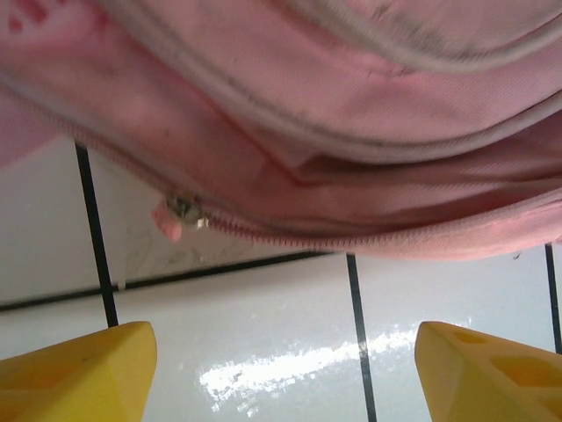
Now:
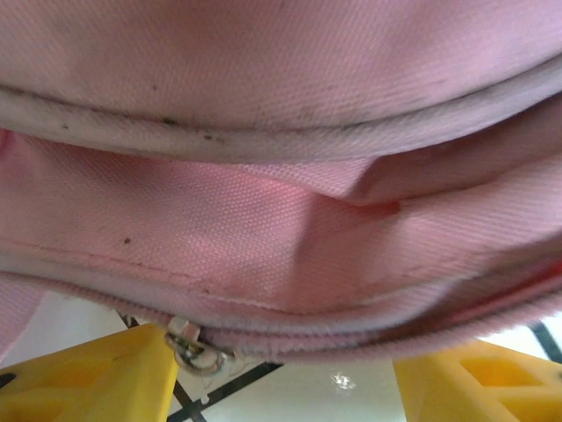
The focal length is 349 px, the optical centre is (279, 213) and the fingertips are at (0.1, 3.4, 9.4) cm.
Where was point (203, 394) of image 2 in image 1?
[123, 280]
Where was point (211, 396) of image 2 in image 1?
[128, 284]
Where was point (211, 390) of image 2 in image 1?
[130, 280]
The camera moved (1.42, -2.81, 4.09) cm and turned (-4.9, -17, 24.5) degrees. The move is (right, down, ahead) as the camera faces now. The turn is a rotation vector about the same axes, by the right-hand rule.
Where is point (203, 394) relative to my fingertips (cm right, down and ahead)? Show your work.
Same point in image 1: (123, 280)
Lens distortion: small
Without the rotation = (123, 280) rotated by (4.9, 17, -24.5) degrees = (266, 279)
Disparity in y = 279 - 394 = -115 px
Pixels from centre = 279 - 213 = 66 px
Depth = (focal length * move down - pixels from centre * move ahead) / disparity = (349 * (-2.81) - 66 * 4.09) / (-115) = (-980.69 - 269.94) / (-115) = -1250.63 / (-115) = 10.9 cm
Right of the camera = (x - centre x) * depth / focal length = (203 - 279) * 10.9 / 349 = -2.4 cm
Down from the camera = (y - centre y) * depth / focal length = (394 - 213) * 10.9 / 349 = 5.7 cm
From the fingertips = (right, down, depth) - fingertips = (-2.4, 5.7, 10.9) - (0.1, 3.4, 9.4) = (-2.5, 2.3, 1.5) cm
Between the fingers? no
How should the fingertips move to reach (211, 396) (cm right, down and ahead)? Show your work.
Same point in image 1: (128, 284)
Lens distortion: small
Without the rotation = (128, 284) rotated by (4.9, 17, -24.5) degrees = (271, 281)
Disparity in y = 281 - 396 = -115 px
Pixels from centre = 281 - 213 = 68 px
Depth = (focal length * move down - pixels from centre * move ahead) / disparity = (349 * (-2.81) - 68 * 4.09) / (-115) = (-980.69 - 278.12) / (-115) = -1258.81 / (-115) = 10.9 cm
Right of the camera = (x - centre x) * depth / focal length = (211 - 279) * 10.9 / 349 = -2.1 cm
Down from the camera = (y - centre y) * depth / focal length = (396 - 213) * 10.9 / 349 = 5.7 cm
From the fingertips = (right, down, depth) - fingertips = (-2.1, 5.7, 10.9) - (0.1, 3.4, 9.4) = (-2.2, 2.3, 1.5) cm
Between the fingers? no
